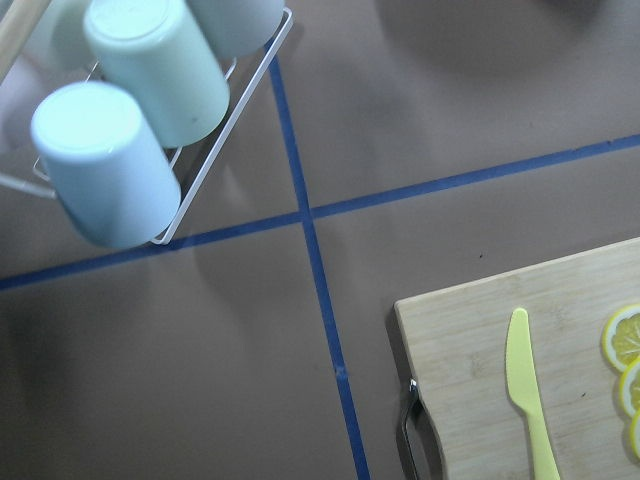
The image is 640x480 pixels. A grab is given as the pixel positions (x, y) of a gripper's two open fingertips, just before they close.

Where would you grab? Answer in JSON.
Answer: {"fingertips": [[40, 169], [171, 160]]}

